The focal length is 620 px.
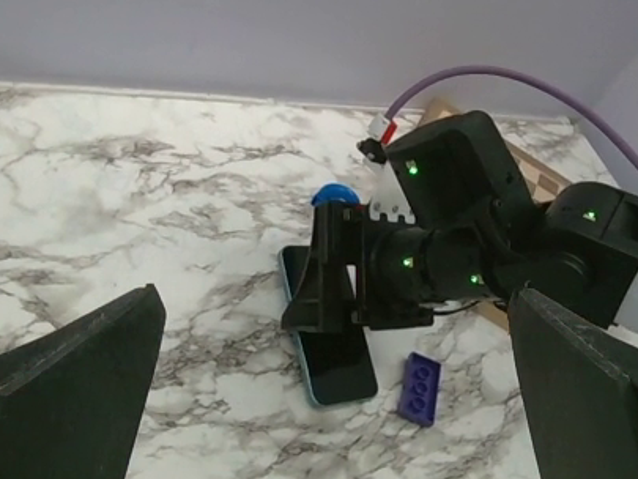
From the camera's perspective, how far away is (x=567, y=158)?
909 millimetres

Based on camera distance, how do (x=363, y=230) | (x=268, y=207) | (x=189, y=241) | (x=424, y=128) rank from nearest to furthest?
(x=424, y=128), (x=363, y=230), (x=189, y=241), (x=268, y=207)

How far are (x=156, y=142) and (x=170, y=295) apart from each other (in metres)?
0.18

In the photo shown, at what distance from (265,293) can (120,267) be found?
5.05 inches

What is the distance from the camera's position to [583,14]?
79.2cm

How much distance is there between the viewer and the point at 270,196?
64.9 centimetres

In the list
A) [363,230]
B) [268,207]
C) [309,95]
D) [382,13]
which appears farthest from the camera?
[309,95]

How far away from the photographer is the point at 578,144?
0.95m

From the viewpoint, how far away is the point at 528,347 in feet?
0.43

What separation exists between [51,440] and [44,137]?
0.55 meters

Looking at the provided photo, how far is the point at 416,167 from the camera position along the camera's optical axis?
0.40 m

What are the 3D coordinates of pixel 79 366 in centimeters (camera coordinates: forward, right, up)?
(11.0, -4.1, -2.2)

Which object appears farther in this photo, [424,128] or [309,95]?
[309,95]

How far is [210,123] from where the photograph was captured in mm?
682

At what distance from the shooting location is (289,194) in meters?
0.66

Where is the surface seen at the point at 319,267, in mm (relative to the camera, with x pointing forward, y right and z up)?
(479, 1, -21)

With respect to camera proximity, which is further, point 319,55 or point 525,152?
point 525,152

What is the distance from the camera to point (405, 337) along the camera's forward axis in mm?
600

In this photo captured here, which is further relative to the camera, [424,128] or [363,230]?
[363,230]

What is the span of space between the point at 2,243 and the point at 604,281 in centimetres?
45.3

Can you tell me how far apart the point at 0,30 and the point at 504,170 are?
475mm

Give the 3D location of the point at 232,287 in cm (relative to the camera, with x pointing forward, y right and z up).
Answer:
(56.6, -7.7, -4.3)

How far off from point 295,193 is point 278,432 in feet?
0.86
